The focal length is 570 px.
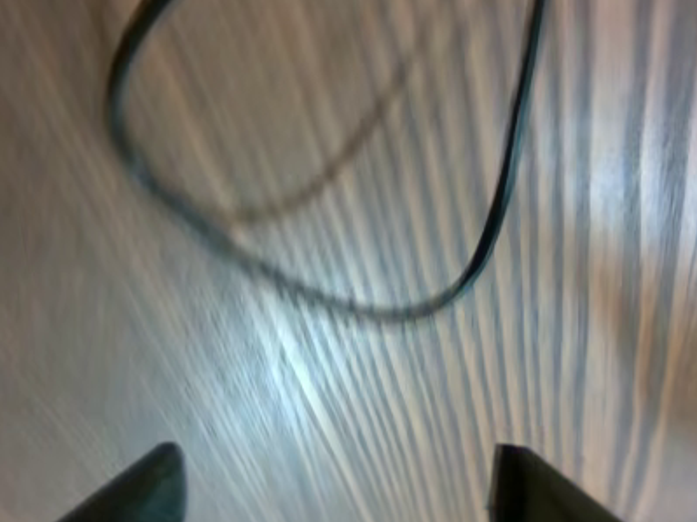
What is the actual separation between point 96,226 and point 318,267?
6.4 centimetres

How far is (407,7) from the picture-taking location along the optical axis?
0.135 m

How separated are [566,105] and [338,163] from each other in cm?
6.6

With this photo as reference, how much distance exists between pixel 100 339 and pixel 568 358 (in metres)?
0.169

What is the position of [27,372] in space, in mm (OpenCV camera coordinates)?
(-101, 35, 177)

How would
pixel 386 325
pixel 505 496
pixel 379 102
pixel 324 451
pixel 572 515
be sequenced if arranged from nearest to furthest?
pixel 572 515 → pixel 505 496 → pixel 379 102 → pixel 386 325 → pixel 324 451

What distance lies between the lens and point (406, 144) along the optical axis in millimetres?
155

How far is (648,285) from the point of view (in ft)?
0.671

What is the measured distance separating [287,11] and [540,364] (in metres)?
0.158

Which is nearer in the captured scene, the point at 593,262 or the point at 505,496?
the point at 505,496

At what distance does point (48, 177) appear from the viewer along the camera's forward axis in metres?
0.143

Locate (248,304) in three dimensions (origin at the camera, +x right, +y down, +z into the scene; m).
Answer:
(-0.031, 0.014, 0.177)

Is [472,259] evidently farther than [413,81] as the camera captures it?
Yes

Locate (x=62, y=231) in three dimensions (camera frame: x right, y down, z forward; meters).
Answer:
(-0.077, -0.008, 0.152)

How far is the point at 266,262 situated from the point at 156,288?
0.033 metres

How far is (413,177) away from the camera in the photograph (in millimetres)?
162

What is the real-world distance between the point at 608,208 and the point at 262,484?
0.168 meters

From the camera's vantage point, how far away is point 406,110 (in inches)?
5.91

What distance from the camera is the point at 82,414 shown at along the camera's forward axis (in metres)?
0.191

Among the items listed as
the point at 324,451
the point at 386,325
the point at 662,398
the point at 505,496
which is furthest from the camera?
the point at 662,398

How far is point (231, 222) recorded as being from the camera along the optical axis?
0.160 m

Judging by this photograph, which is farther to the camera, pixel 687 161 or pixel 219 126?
pixel 687 161

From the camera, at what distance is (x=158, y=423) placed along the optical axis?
19.9 centimetres
